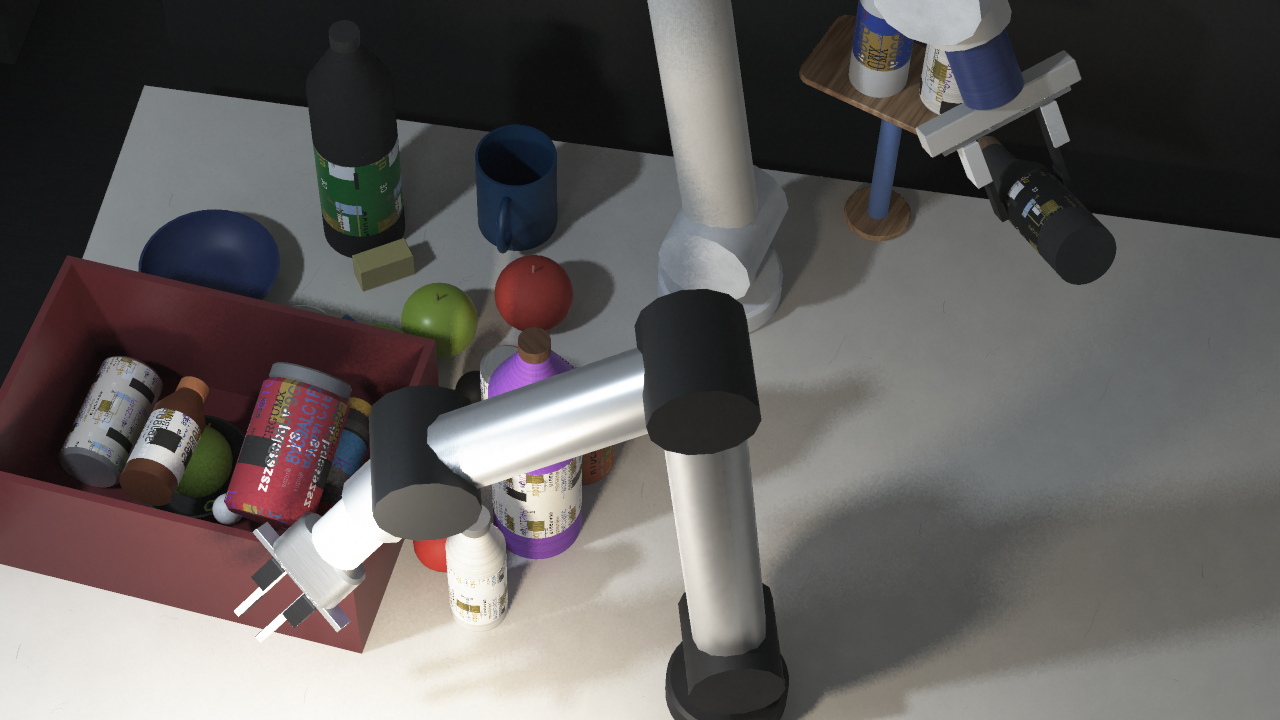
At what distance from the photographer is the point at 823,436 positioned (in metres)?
2.58

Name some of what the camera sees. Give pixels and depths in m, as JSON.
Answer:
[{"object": "bottle", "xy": [355, 144], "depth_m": 2.546}]

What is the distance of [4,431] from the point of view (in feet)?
7.88

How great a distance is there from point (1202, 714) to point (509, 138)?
0.93 metres

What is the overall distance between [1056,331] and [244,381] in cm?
85.3

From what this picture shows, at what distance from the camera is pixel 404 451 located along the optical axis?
2.04m

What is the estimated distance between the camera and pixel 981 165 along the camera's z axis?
2.32 metres

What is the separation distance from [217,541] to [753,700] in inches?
20.30

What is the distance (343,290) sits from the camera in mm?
2677

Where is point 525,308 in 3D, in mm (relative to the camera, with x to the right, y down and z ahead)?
(-118, -53, 2596)

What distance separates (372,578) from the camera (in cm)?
239.7

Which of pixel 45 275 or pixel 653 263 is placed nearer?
pixel 653 263

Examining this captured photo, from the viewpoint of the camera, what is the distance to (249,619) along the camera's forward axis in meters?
2.43

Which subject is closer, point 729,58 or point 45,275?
point 729,58

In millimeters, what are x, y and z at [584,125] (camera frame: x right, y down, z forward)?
(-65, -276, 2963)

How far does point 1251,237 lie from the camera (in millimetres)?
2748

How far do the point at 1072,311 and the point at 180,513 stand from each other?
958 mm
